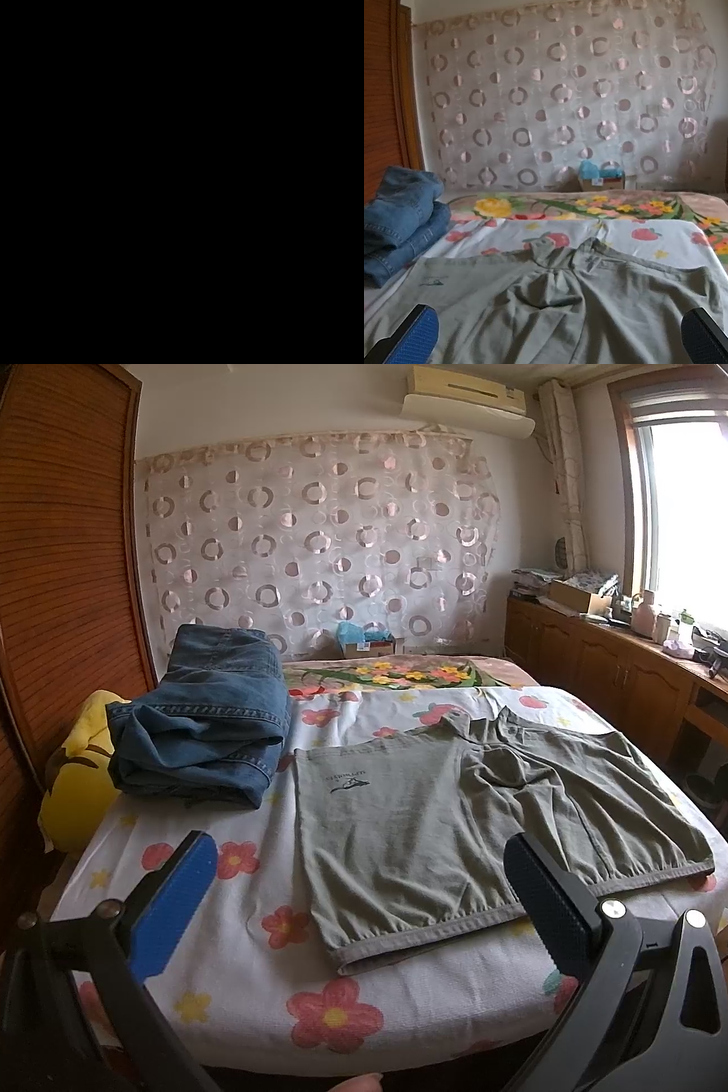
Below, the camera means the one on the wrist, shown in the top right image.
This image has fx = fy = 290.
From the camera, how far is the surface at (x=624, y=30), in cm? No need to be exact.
Roughly 187 cm from the viewpoint.

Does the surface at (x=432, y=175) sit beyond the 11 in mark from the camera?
Yes.

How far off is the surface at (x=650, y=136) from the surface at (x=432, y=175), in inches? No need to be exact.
About 71 in, straight-line.

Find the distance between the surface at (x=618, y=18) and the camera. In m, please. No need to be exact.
1.85 m or so.

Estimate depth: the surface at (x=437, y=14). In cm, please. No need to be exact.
The depth is 206 cm.

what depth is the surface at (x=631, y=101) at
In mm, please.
It's about 2008 mm away.

